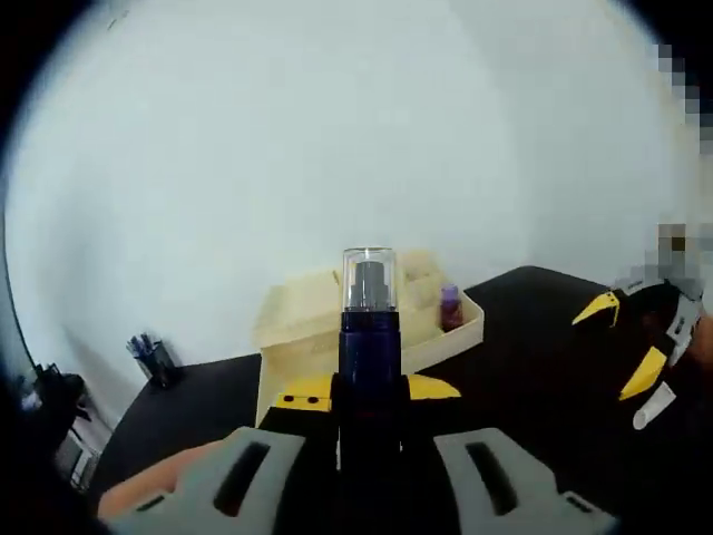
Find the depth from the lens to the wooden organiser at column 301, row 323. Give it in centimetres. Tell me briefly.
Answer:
Approximately 28.4 cm.
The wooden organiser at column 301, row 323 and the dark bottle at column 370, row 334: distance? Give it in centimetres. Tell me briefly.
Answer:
Roughly 20.5 cm.
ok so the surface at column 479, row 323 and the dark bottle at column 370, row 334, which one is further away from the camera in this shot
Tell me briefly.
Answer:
I'd go with the surface at column 479, row 323.
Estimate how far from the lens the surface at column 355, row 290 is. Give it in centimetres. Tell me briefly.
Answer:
Depth: 10.9 cm.
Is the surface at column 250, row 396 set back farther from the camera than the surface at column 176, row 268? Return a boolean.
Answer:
False
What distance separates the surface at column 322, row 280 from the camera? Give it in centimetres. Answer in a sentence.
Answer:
The camera is 44.6 cm from the surface at column 322, row 280.
